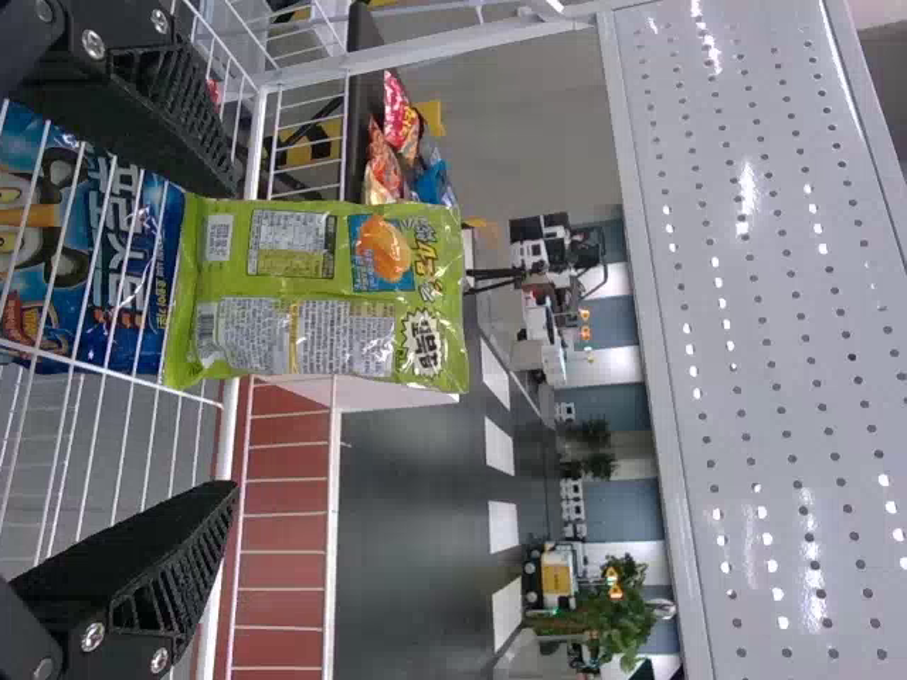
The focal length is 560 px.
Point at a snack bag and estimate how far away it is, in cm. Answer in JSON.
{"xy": [316, 286], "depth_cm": 42.6}
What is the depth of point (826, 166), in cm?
41.3
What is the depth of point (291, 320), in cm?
41.5
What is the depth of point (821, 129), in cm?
42.2
